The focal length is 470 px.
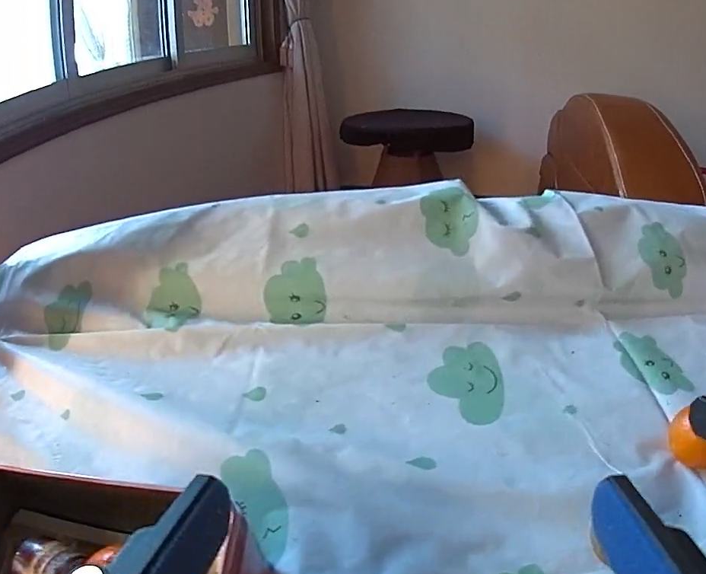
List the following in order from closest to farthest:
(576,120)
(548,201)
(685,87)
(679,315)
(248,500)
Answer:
(248,500) → (679,315) → (548,201) → (576,120) → (685,87)

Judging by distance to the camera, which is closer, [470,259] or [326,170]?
[470,259]

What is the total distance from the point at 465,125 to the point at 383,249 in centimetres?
174.0

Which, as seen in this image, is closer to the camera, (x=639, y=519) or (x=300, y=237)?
(x=639, y=519)

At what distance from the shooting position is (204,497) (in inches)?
3.89

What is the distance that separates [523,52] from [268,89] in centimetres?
123.8

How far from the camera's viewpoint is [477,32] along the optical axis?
6.661 ft

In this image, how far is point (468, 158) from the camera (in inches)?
92.53

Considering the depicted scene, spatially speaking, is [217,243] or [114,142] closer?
[217,243]

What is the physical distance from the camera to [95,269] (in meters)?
0.334

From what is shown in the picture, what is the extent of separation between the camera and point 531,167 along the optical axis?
2.260m

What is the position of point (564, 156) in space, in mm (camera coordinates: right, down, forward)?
(791, -526, 1614)

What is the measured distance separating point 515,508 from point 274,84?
223.3cm

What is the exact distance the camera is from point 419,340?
0.957 ft

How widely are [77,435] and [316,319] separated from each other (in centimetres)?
17.7

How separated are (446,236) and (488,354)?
97 millimetres

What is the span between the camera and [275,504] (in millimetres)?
190

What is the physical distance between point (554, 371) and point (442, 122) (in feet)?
6.158

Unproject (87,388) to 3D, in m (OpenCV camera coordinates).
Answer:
(-0.174, 0.059, 0.261)

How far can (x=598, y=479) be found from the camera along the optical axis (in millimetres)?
184

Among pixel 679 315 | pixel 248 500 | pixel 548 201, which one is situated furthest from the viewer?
pixel 548 201

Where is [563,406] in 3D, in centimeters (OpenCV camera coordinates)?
(11.5, 6.4, 23.0)

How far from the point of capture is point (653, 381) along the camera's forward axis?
0.780 feet
